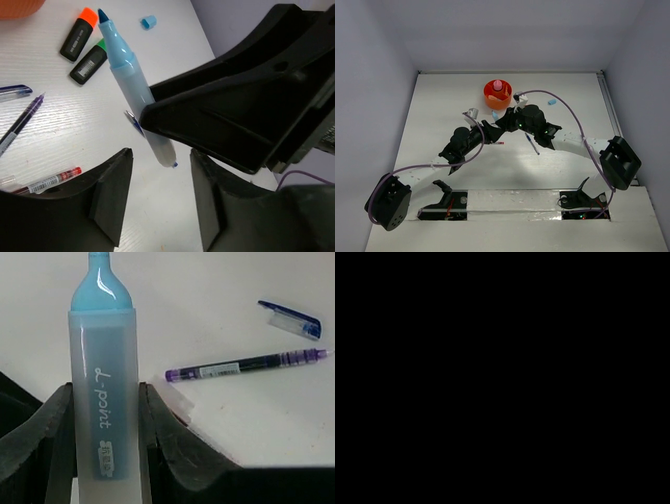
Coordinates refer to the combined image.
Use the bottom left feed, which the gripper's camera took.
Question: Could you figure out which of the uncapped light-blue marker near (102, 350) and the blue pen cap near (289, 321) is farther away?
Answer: blue pen cap

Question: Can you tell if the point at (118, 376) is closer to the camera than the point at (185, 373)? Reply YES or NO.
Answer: YES

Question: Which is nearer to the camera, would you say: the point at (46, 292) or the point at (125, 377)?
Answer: point at (125, 377)

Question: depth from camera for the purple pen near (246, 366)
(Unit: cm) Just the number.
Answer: 29.8

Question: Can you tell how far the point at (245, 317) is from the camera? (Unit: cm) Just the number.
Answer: 31.3

